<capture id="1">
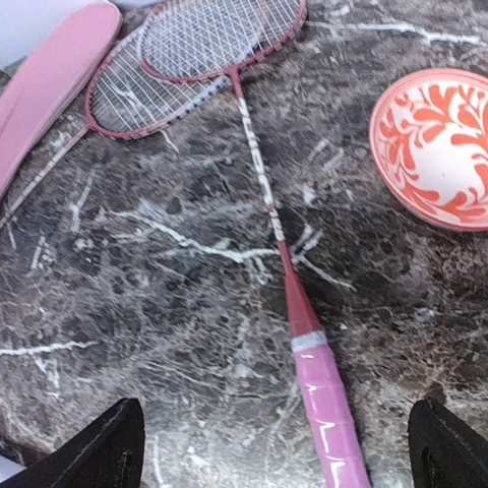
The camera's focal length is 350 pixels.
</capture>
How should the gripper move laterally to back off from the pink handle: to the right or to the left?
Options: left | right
left
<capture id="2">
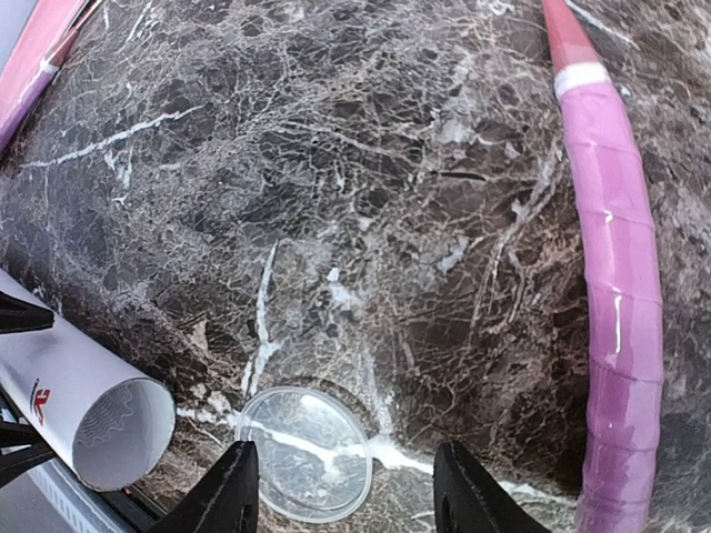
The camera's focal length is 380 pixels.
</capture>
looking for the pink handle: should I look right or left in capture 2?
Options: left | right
right
